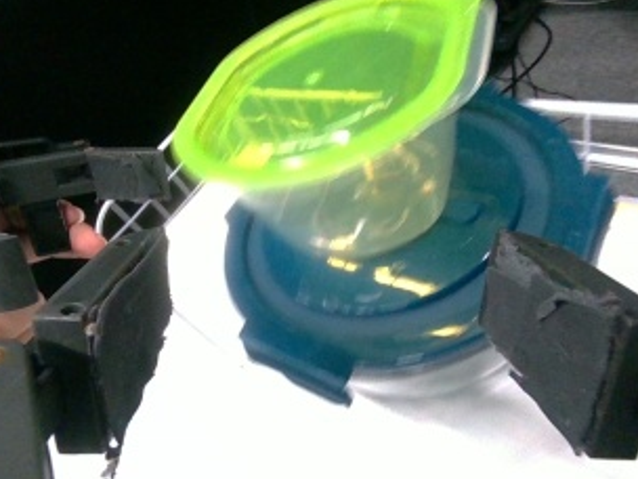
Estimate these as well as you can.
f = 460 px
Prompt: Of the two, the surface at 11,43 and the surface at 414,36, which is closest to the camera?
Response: The surface at 414,36

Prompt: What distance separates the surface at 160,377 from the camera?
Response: 52.6 cm

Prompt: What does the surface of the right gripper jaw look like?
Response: It is black and looks scuffed and worn along its edges.

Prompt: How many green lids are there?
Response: There is one green lid.

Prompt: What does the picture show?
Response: A small clear container with a bright green lid sits tilted on top of a larger container with a blue lid, with dark gripper jaws on either side.

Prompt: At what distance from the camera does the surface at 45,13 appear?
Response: 93.4 cm

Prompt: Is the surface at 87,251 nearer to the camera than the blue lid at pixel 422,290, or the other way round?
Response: The blue lid at pixel 422,290

